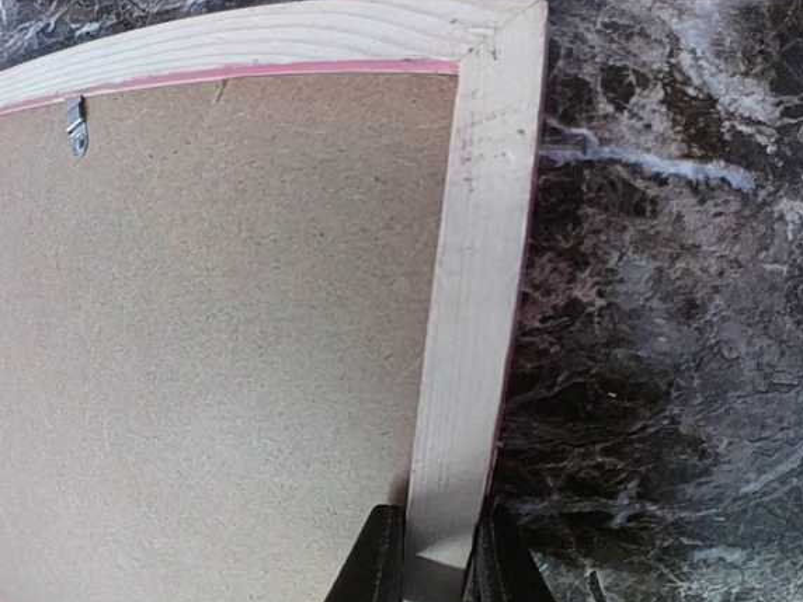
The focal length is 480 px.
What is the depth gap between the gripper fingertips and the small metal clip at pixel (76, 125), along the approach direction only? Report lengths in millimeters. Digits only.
60
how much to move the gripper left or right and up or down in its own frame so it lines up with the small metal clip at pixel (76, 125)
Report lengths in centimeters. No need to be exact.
11 left; 8 up
